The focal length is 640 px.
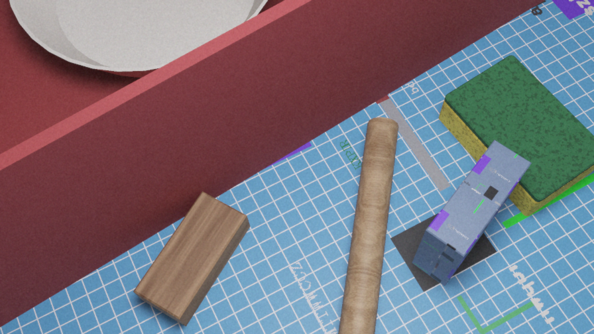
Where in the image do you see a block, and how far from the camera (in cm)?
[193,258], 45.6 cm

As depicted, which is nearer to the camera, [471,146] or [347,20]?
[347,20]

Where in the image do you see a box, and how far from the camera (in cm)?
[469, 212], 41.3 cm

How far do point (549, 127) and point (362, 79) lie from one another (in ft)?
0.475

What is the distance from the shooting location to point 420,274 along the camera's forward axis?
1.544 ft

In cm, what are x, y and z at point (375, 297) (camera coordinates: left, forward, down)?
(-5.5, 44.4, 9.1)

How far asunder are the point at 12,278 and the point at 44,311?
0.191ft

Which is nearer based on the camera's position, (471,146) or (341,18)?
(341,18)

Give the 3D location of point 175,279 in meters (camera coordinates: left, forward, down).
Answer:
(0.086, 0.450, 0.079)

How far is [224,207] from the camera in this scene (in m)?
0.472

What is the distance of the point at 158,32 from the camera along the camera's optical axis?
0.567 meters

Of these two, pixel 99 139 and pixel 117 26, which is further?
pixel 117 26

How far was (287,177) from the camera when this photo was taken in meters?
0.509

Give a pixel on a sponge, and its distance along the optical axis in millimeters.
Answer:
(522,128), 480 millimeters

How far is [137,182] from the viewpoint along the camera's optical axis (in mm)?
418

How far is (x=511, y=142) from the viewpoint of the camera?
0.475m

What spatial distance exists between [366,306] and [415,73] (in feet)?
0.682

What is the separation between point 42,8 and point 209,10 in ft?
0.482

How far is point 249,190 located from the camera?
50.5 cm

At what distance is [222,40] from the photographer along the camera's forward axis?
36.0 centimetres
